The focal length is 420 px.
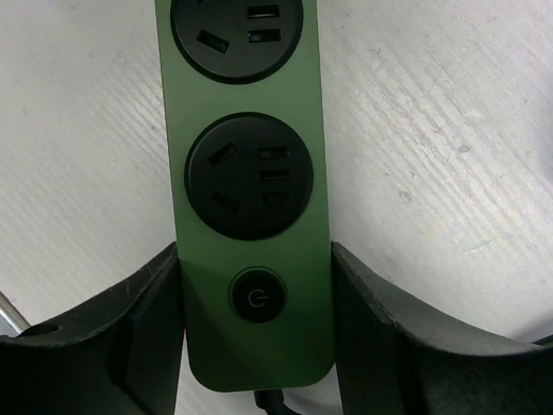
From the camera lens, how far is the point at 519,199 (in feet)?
0.468

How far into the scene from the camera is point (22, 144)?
0.160 meters

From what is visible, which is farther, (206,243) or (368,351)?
(206,243)

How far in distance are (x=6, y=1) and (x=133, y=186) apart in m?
0.085

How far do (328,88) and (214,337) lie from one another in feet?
0.296

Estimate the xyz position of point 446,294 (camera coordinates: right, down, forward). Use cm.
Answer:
(6.0, 3.1, 15.0)

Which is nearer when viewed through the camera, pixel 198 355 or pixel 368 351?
pixel 368 351

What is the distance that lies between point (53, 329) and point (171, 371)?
0.052 m

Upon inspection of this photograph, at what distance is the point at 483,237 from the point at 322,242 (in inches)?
2.43

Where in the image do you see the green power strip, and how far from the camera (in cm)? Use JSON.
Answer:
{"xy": [246, 153], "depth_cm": 11.5}

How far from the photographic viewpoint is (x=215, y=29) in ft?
0.358

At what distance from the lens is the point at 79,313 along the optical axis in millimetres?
84

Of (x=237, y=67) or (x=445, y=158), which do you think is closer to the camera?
(x=237, y=67)

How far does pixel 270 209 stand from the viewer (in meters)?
0.117

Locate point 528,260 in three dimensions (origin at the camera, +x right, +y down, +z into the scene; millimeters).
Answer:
(86, 18, 145)

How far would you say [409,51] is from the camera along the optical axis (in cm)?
14.0

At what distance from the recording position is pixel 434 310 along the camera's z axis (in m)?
0.090

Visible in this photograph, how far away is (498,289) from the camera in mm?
148
